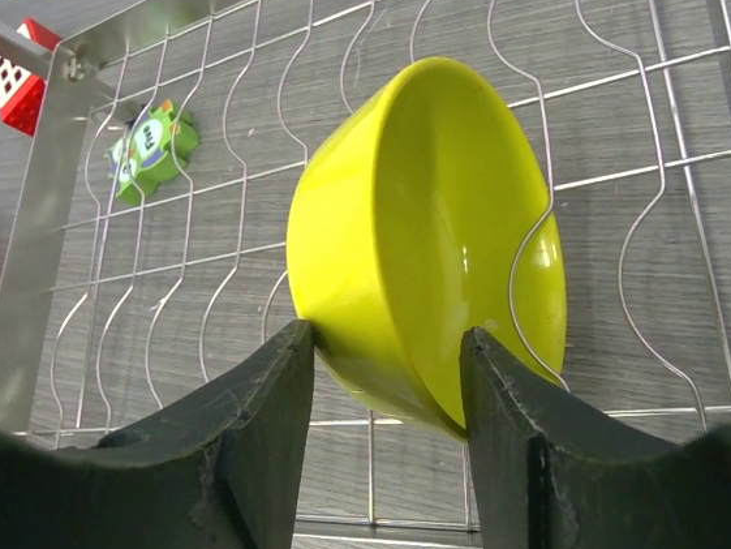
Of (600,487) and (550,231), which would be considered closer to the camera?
(600,487)

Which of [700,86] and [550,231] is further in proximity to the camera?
[700,86]

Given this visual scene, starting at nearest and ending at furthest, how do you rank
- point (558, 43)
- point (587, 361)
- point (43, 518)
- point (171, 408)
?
point (43, 518) < point (171, 408) < point (587, 361) < point (558, 43)

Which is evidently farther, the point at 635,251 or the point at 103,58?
the point at 103,58

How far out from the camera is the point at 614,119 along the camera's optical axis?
0.249m

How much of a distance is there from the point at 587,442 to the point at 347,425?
0.694 feet

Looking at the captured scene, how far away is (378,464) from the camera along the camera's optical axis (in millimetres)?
260

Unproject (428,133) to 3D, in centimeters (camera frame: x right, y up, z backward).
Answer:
(2.0, 4.5, -17.8)

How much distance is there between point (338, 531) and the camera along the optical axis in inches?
10.29

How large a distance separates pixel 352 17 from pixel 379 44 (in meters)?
0.036

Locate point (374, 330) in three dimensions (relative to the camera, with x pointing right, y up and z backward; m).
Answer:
(0.002, -0.012, -0.124)

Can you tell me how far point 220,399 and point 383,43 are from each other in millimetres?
292

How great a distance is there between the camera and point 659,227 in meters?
0.226

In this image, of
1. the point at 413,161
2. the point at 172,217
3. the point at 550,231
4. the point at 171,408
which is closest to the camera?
the point at 171,408

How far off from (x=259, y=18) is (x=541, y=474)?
16.06 inches

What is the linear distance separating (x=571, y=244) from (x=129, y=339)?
28.2cm

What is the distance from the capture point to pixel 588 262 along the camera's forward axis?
23.7 centimetres

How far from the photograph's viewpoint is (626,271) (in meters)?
0.228

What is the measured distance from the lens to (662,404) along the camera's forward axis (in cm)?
20.7

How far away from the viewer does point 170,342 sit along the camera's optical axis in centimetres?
35.5

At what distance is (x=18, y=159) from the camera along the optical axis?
52.5 centimetres

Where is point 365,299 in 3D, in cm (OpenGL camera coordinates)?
(0.0, -0.5, -12.3)

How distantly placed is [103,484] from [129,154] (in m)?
0.400
